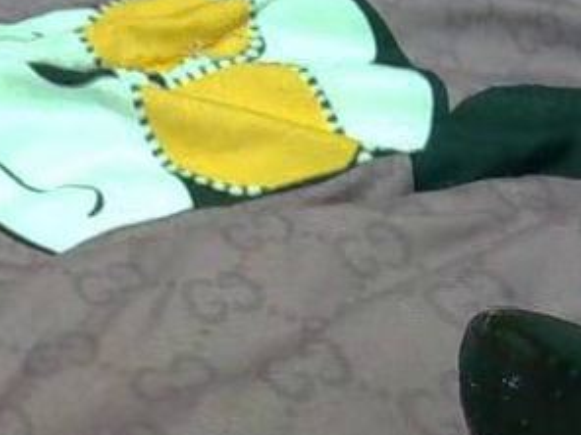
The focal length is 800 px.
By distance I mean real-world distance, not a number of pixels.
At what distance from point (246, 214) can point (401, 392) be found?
2.98 inches

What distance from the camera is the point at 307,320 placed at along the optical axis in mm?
158

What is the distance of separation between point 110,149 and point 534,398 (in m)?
0.18

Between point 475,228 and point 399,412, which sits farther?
point 475,228

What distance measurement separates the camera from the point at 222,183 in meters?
0.24

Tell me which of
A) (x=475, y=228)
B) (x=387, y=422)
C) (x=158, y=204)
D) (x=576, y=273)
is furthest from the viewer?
(x=158, y=204)

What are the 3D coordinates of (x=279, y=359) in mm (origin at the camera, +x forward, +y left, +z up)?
(142, 2, -25)

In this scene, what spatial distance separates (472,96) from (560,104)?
26mm

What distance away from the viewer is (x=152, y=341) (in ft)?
0.50

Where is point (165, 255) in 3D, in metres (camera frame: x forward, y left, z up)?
(0.180, 0.028, -0.009)

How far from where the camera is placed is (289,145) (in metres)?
0.25

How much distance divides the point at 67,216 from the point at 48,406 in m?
0.09

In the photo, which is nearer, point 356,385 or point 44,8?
point 356,385

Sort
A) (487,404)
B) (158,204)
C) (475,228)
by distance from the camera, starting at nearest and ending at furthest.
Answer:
1. (487,404)
2. (475,228)
3. (158,204)

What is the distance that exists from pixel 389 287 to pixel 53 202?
103 millimetres

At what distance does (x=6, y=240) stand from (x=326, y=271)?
0.09m

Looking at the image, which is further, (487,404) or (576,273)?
(576,273)

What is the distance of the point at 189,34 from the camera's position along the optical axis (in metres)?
0.31

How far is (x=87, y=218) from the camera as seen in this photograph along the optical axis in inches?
8.54

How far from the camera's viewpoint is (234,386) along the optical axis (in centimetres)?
13.7

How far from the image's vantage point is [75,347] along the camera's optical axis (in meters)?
0.15

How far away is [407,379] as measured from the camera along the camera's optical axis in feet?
0.45

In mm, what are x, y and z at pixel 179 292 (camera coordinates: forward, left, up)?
(164, 23, -16)
